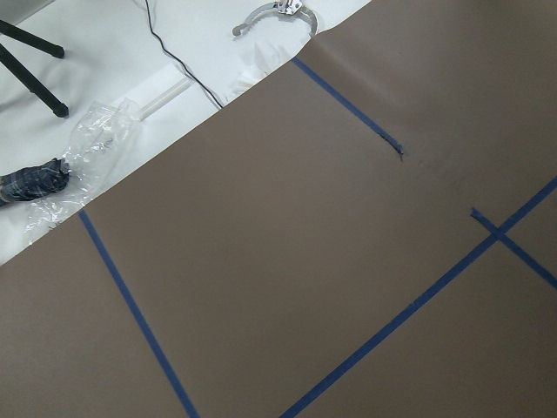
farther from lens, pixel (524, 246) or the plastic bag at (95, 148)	plastic bag at (95, 148)
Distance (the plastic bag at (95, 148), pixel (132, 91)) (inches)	6.0
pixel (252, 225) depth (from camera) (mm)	541
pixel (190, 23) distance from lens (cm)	88.3
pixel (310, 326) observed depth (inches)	18.7
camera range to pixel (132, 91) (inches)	32.5
